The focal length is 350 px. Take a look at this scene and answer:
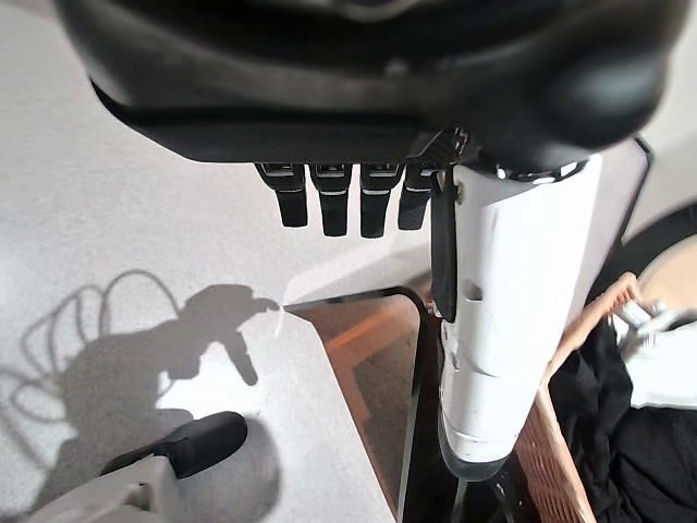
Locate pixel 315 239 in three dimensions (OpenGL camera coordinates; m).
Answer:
(-0.080, 0.033, -0.666)

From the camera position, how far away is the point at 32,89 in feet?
1.84

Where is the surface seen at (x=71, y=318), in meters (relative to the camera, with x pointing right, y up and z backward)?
(-0.393, -0.085, -0.482)

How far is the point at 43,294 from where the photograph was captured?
0.48 meters

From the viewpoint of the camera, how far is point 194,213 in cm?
59.6

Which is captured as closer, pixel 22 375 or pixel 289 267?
pixel 22 375

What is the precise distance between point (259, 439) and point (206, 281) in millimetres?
256

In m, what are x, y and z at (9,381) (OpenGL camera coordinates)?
(-0.436, -0.157, -0.436)

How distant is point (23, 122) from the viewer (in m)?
0.54

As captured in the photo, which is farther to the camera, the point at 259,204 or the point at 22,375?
the point at 259,204

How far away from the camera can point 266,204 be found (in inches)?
25.66

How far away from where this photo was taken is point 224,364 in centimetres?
53.7

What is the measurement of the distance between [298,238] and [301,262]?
0.156 ft

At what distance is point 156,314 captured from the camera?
52.4 centimetres

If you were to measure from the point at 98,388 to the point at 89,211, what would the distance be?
26.0 centimetres

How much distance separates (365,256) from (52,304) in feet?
1.60

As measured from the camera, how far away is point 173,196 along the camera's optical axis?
592mm

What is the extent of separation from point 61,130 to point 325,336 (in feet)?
1.77

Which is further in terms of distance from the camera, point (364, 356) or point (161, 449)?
point (364, 356)

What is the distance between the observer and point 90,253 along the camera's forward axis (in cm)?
51.7

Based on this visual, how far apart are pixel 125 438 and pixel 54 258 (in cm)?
27.0
